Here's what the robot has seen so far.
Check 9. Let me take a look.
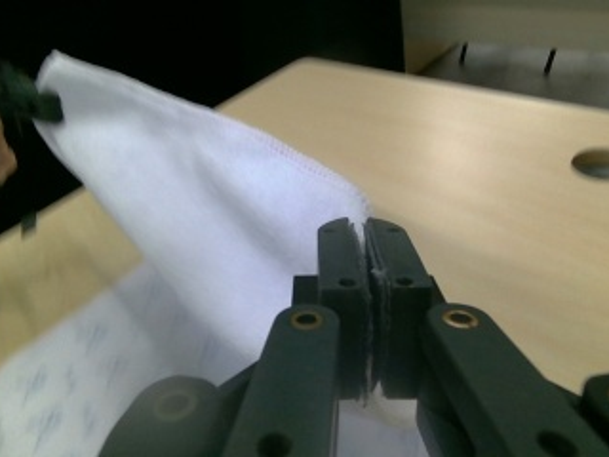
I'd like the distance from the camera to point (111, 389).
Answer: about 34.4 centimeters
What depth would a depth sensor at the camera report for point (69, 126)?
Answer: about 28.7 centimeters
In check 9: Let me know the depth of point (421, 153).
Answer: about 45.0 centimeters
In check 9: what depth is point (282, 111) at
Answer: about 63.0 centimeters
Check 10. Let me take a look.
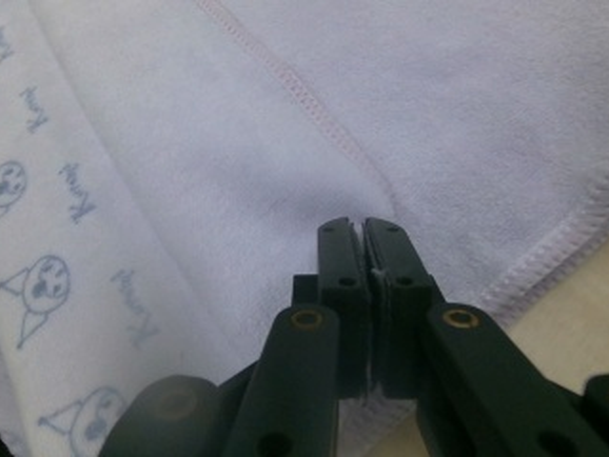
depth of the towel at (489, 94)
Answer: about 12.4 centimeters
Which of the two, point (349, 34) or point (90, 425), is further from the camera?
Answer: point (349, 34)
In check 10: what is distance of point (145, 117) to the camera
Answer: about 17.1 centimeters
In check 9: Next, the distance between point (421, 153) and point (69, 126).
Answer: about 33.2 centimeters
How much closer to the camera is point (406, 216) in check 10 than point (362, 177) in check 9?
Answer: 33.2 centimeters
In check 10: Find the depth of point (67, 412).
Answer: about 11.9 centimeters
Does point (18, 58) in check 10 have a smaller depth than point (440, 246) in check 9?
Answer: yes
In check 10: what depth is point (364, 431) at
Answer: about 9.2 centimeters
